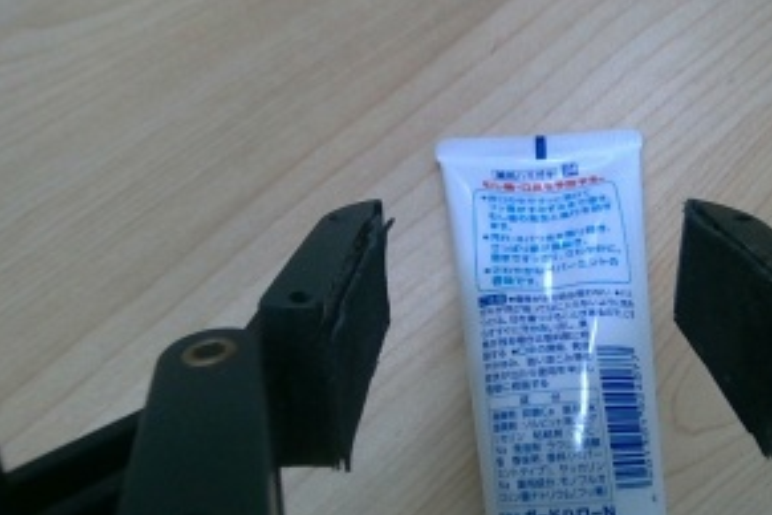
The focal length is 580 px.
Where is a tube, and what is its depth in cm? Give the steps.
Pixel: (555, 330)
Opposite edges: (469, 338), (649, 327)
Size in the image = √((649 − 469)² + (338 − 327)²) = 180 px
Physical size ≈ 4.7 cm
Depth = focal length × physical size ÷ size in the image = 580 × 4.7 ÷ 180 = 15.1 cm
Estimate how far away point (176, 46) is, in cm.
19.4
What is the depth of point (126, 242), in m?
0.176
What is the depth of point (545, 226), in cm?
16.1
